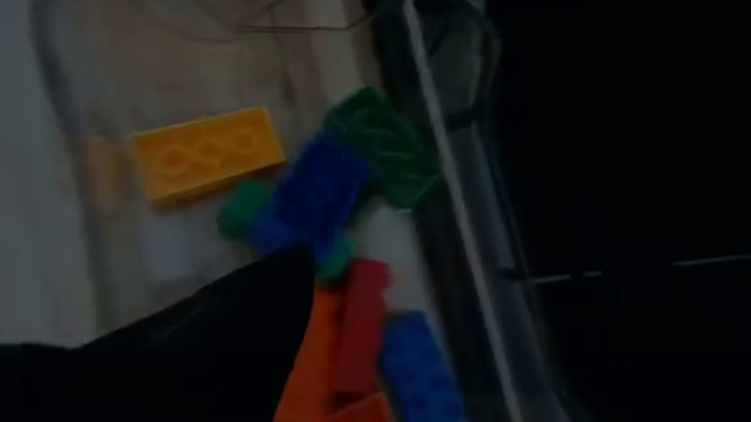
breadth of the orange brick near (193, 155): 33 mm
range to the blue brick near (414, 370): 220 mm
